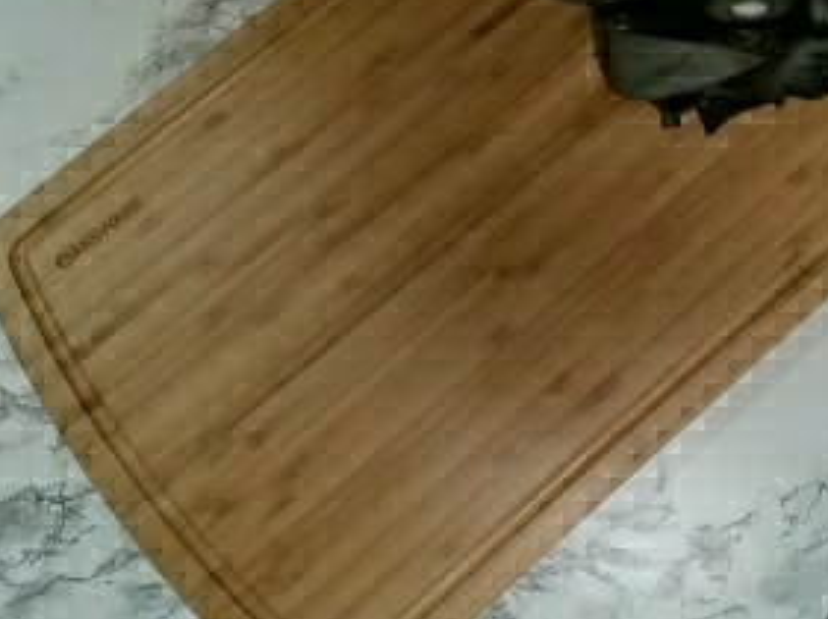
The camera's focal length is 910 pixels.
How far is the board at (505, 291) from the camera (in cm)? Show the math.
True size ≈ 29.7 cm
Edges: (260, 16), (650, 454)
Size in the image = √((650 - 260)² + (454 - 16)²) = 586 px
Depth = focal length · true size / size in the image = 910 · 29.7 / 586 = 46.1 cm
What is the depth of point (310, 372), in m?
0.429
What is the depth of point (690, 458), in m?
0.429
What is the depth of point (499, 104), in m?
0.453
